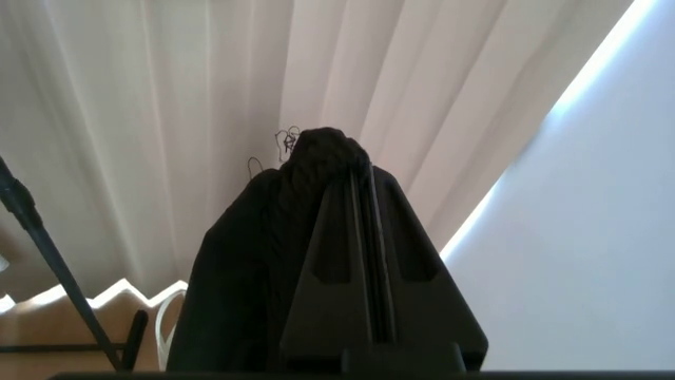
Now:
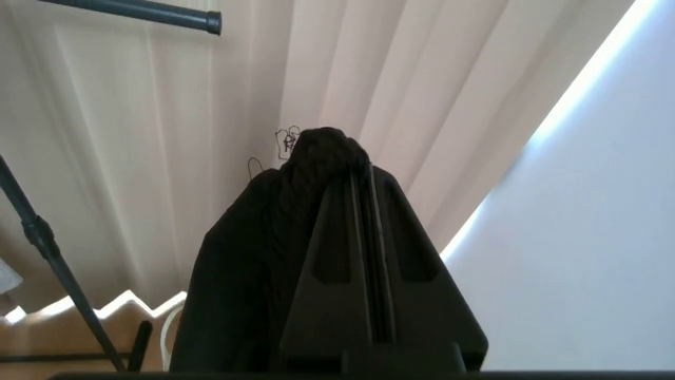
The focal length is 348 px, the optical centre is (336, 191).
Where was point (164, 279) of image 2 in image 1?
[161, 270]
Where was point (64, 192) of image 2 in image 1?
[59, 178]
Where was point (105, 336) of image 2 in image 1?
[99, 326]
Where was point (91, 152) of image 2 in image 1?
[87, 135]
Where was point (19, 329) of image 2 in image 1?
[8, 319]
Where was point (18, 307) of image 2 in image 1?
[6, 296]
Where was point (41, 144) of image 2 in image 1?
[36, 126]
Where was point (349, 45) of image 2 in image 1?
[353, 30]
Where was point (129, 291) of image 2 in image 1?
[124, 280]
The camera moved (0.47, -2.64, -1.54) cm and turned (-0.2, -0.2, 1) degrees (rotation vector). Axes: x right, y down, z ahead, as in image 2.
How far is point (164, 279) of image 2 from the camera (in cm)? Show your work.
In image 1: (161, 270)
Lens distortion: small
With the camera's turn undone = (161, 270) rotated by (0.2, 0.2, -1) degrees = (164, 272)
Parallax in y = 272 − 279 = -7 px, too small to triangulate
Depth by eye ≈ 121.3 cm
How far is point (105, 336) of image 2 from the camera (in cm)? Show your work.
In image 1: (99, 326)
Lens distortion: small
With the camera's turn undone = (99, 326) rotated by (0.2, 0.2, -1) degrees = (103, 328)
Parallax in y = 328 − 336 = -8 px, too small to triangulate
Depth by eye ≈ 85.9 cm
